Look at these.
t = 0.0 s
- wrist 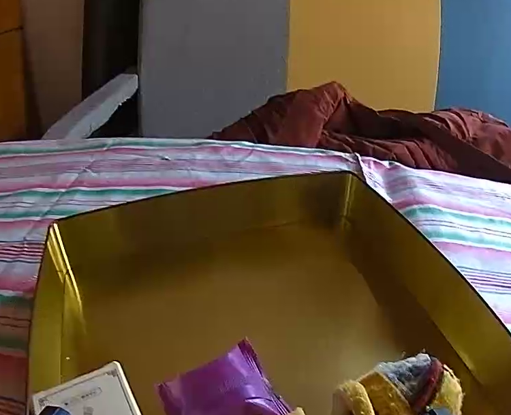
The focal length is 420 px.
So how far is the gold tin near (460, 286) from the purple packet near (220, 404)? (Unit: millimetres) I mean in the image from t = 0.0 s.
177 millimetres
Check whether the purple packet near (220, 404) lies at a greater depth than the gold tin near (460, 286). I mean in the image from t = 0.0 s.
no
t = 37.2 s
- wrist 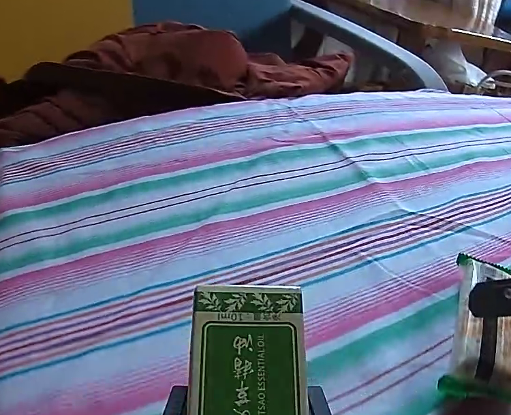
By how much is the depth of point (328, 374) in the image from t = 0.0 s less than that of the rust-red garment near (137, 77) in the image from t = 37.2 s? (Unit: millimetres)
204 millimetres
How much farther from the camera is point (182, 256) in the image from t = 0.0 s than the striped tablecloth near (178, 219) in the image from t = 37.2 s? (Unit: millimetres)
74 millimetres
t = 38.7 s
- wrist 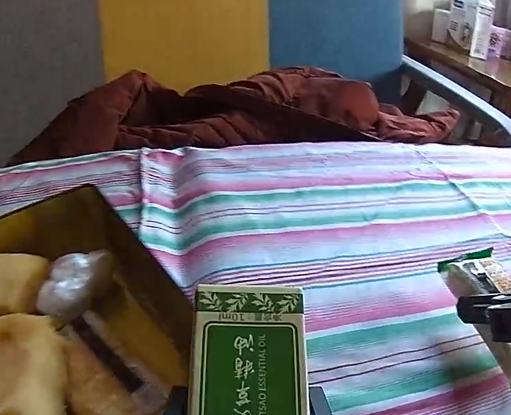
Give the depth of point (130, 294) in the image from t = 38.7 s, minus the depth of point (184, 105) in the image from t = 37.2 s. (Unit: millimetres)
-174 millimetres
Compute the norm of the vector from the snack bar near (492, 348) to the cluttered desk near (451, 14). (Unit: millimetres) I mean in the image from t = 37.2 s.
1233 millimetres
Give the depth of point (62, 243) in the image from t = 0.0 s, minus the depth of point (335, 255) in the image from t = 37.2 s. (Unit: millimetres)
56 millimetres
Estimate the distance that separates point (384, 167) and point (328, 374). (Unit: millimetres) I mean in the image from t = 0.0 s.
352 millimetres
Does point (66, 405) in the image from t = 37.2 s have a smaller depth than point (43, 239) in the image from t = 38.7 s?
yes
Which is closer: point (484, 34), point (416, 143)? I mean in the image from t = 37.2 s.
point (416, 143)
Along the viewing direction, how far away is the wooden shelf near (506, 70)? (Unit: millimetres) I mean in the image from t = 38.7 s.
1115 millimetres
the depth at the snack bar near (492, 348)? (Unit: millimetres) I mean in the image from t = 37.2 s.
193 millimetres
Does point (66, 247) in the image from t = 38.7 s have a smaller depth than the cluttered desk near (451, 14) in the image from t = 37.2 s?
yes
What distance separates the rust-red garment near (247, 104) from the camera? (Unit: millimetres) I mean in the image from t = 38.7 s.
598 millimetres
